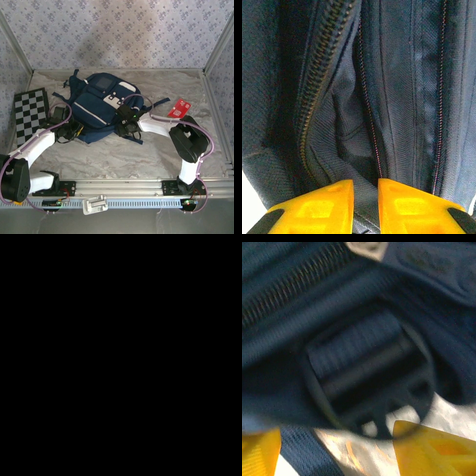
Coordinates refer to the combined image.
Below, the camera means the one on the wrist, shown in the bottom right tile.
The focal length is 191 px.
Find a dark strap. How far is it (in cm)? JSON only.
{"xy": [300, 451], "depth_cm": 11.4}
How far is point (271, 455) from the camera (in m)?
0.083
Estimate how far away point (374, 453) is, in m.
0.112
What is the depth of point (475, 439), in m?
0.108
